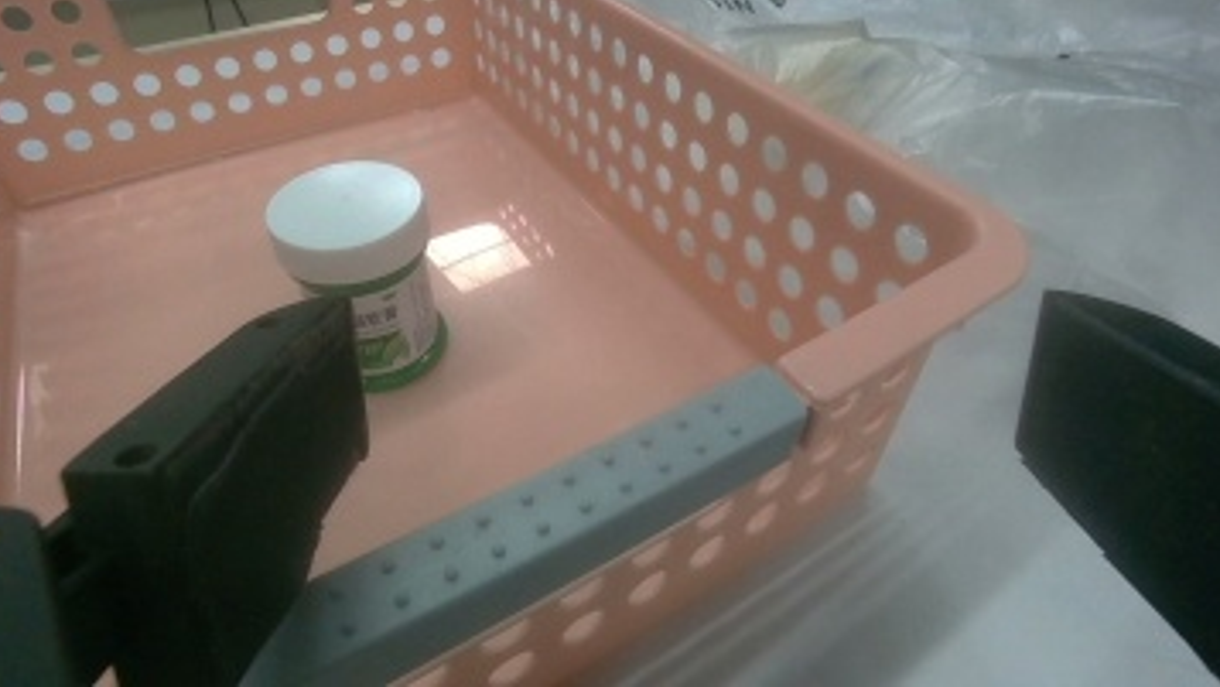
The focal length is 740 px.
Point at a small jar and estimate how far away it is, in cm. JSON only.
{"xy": [350, 213], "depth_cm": 19.1}
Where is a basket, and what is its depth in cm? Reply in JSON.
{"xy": [685, 237], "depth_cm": 23.9}
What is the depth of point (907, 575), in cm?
17.4
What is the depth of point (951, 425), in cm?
20.9
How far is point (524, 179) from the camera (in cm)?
30.3
